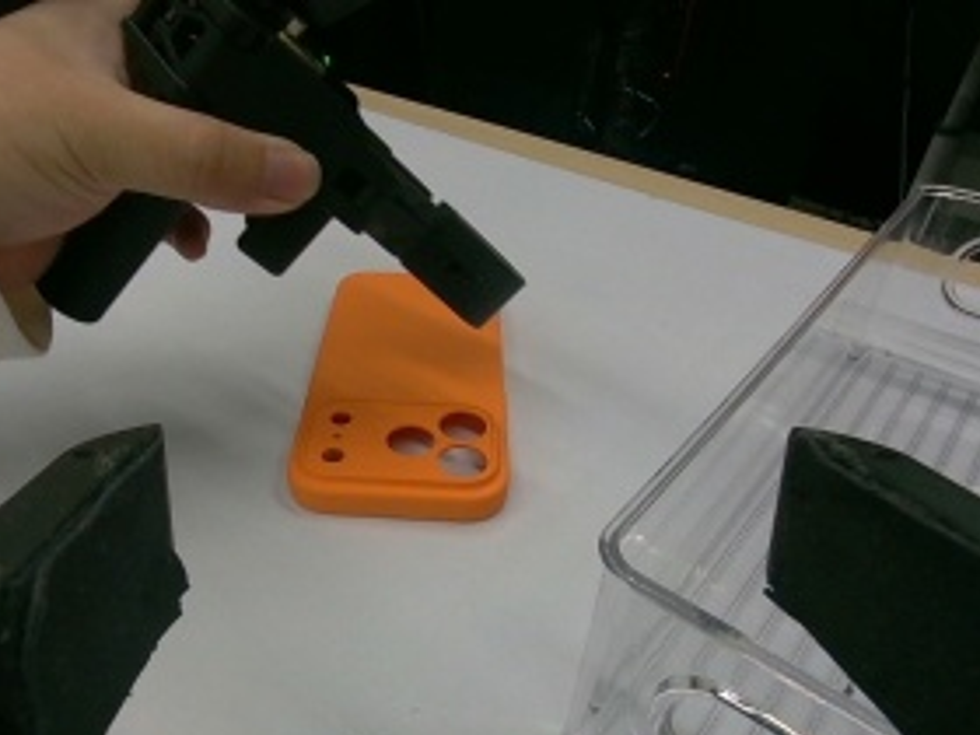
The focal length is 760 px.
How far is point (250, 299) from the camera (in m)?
0.36
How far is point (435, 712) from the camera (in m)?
0.20
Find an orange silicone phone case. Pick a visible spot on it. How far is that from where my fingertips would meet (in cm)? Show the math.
Where the fingertips would meet: at (464, 463), depth ≈ 11.2 cm
Orange silicone phone case: at (404, 425), depth ≈ 27.0 cm
Forward = object depth − fingertip depth = 27.0 − 11.2 = 15.8 cm
Right of the fingertips ≈ -0.9 cm
Down from the fingertips ≈ -0.4 cm
Distance = √(forward² + right² + down²) = √(15.8² + (-0.9)² + (-0.4)²) = 15.8 cm
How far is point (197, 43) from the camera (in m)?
0.19
